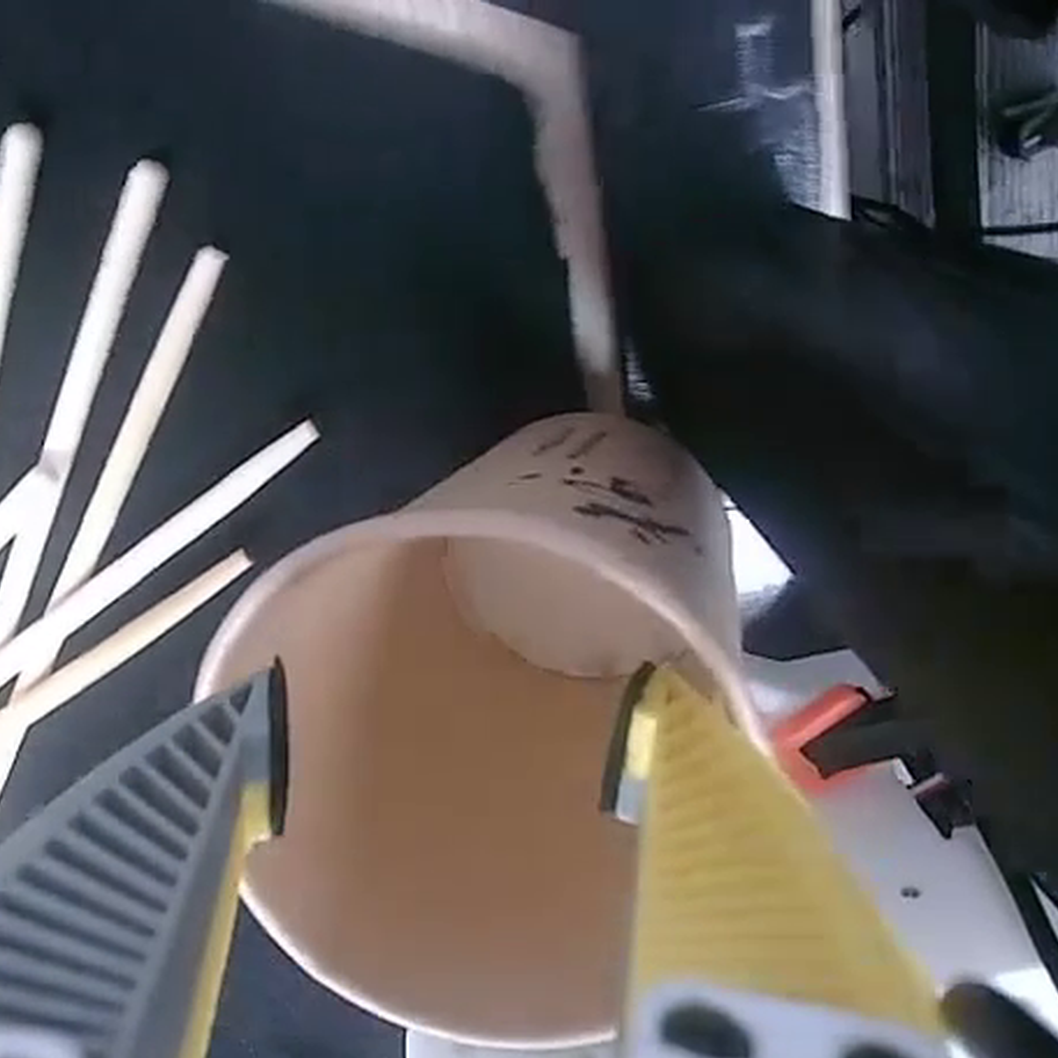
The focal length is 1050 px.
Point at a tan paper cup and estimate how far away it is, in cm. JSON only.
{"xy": [458, 636], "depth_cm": 22.2}
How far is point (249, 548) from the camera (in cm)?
21.7
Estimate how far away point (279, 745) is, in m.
0.122
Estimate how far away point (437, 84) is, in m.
0.184
